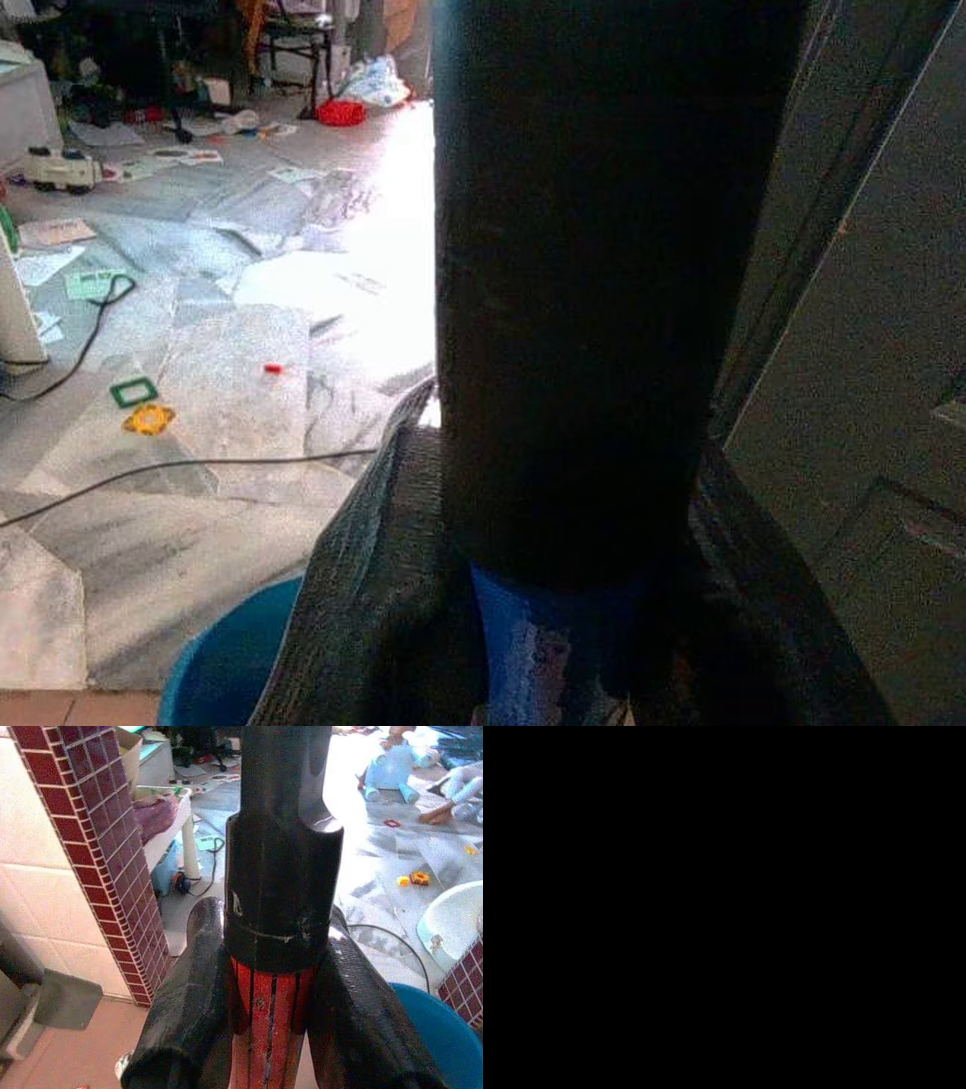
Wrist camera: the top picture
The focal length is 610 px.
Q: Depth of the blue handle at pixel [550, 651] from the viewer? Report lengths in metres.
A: 0.062 metres
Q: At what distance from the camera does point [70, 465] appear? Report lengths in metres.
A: 1.098 metres
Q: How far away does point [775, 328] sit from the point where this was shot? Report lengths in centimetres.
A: 52.4 centimetres
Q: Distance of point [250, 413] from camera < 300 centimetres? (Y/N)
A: Y
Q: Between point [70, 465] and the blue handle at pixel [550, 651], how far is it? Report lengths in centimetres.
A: 127.9 centimetres
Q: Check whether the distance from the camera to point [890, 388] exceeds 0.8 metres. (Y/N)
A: N
